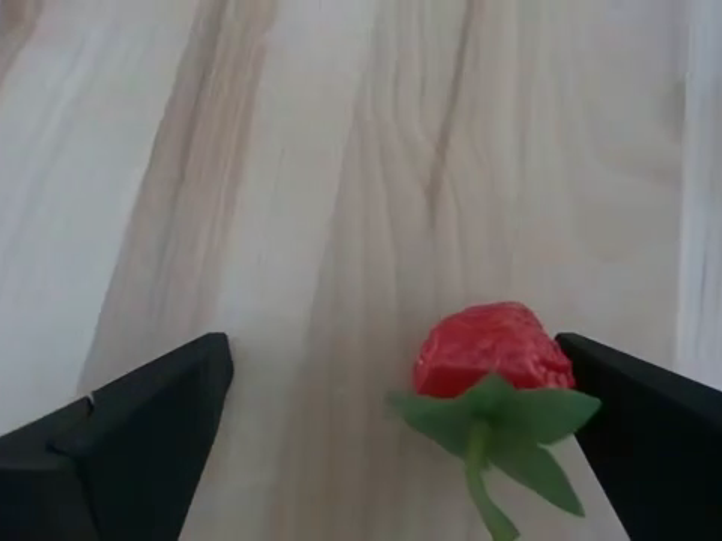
The range from the camera to the surface at (418, 460) is 11 cm.
The red strawberry at (492, 353) appears at a camera distance of 9 cm.
The distance from the camera to the surface at (448, 102) is 13 cm.
The segment joining the red strawberry at (492, 353) and the surface at (427, 275) has a length of 3 cm.
Taking depth into account, the surface at (448, 102) and the surface at (676, 307) are 8 cm apart.
Looking through the camera, the surface at (676, 307) is about 13 cm away.
